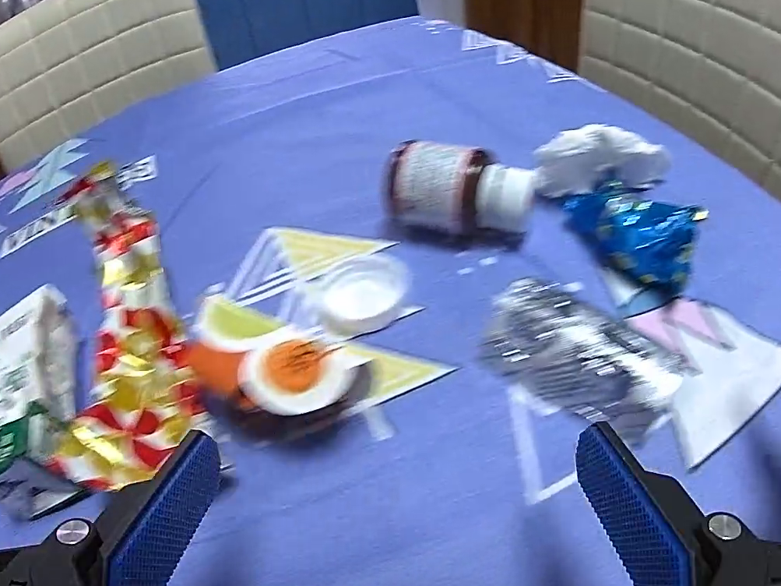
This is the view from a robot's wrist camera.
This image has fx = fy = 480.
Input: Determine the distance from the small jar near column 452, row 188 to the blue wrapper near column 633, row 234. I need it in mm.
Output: Looks like 86 mm.
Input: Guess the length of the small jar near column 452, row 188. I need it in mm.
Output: Probably 70 mm.
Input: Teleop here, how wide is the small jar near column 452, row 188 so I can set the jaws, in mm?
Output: Around 43 mm across.
